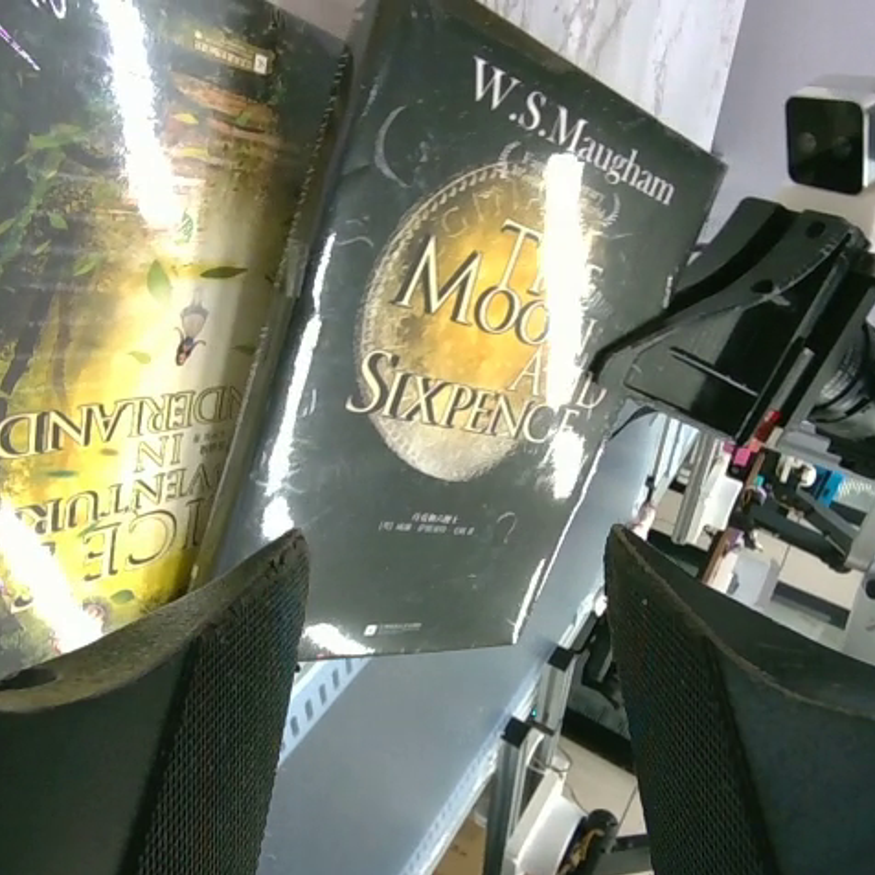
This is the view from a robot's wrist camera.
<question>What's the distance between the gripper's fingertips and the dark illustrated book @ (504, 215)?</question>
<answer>118 mm</answer>
